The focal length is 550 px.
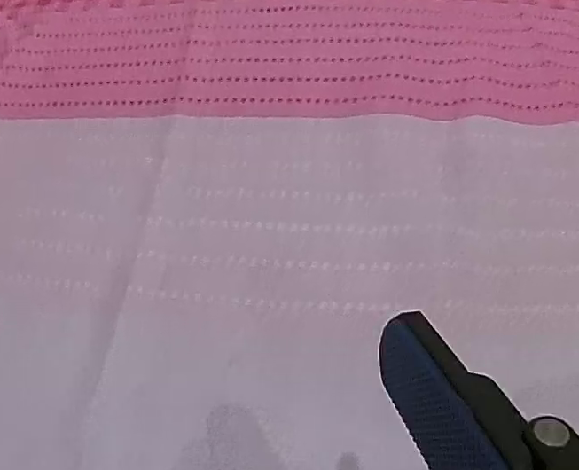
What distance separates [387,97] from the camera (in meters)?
0.31

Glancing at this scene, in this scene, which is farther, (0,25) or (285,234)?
(0,25)

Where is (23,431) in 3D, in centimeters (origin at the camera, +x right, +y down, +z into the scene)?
(-10.6, 8.6, 20.1)

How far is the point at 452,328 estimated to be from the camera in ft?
0.74

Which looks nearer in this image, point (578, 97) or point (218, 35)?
point (578, 97)

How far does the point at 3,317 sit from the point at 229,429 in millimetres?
121

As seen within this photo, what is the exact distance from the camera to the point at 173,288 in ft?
0.80

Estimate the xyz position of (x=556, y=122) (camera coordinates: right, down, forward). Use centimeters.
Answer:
(16.1, -5.9, 29.4)

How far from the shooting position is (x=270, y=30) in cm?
35.9

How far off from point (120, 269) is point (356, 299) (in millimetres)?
110

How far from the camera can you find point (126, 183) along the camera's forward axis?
282 mm

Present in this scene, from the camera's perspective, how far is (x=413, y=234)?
10.07 inches

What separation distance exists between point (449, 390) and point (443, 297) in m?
0.15

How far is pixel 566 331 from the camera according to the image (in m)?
0.22

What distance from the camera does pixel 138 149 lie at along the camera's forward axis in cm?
29.7

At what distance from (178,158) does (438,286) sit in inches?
5.97

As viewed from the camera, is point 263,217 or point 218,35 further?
point 218,35

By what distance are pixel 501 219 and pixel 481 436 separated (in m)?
0.20

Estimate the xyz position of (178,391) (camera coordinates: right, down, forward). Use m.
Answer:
(-0.042, 0.064, 0.214)

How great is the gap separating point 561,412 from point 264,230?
0.529 ft

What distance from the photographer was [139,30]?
0.37 metres

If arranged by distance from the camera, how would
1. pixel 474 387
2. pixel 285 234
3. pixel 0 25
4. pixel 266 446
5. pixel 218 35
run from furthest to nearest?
1. pixel 0 25
2. pixel 218 35
3. pixel 285 234
4. pixel 266 446
5. pixel 474 387

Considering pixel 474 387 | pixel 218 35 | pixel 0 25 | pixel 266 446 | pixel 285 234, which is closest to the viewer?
pixel 474 387
